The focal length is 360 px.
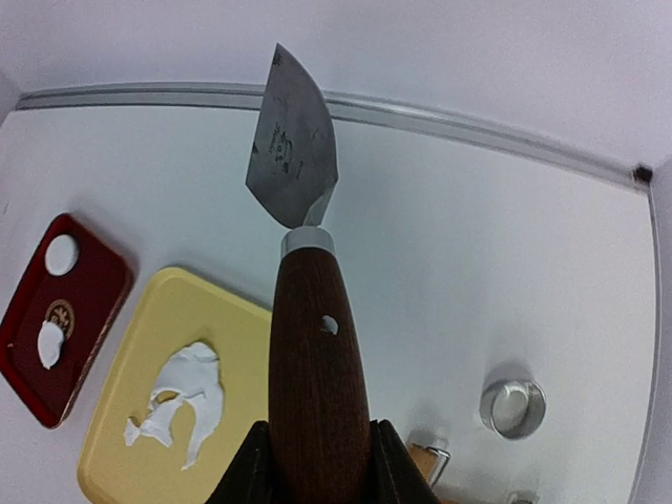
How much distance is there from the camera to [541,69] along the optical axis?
31.7cm

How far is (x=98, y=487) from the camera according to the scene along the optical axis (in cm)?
30.1

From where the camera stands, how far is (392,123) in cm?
41.8

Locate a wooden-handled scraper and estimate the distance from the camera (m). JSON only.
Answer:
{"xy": [296, 158], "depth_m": 0.162}

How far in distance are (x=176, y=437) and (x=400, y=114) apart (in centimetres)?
45.3

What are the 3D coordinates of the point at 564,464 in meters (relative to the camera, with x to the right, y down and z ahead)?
(0.256, 0.230, 0.288)

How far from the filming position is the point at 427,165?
0.39 m

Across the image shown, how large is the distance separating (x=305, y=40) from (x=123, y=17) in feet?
0.81

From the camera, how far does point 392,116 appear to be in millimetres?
425

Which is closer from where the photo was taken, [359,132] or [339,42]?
[339,42]

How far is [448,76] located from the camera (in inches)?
14.58

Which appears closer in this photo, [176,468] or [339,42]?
[176,468]

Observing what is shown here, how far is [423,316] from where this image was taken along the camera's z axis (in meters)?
0.35

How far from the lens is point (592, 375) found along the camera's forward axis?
31.4 cm

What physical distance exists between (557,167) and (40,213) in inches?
27.76

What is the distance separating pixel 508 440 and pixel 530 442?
28 millimetres

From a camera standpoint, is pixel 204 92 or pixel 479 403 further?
pixel 204 92

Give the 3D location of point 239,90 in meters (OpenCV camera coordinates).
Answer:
(-0.121, -0.221, 0.449)
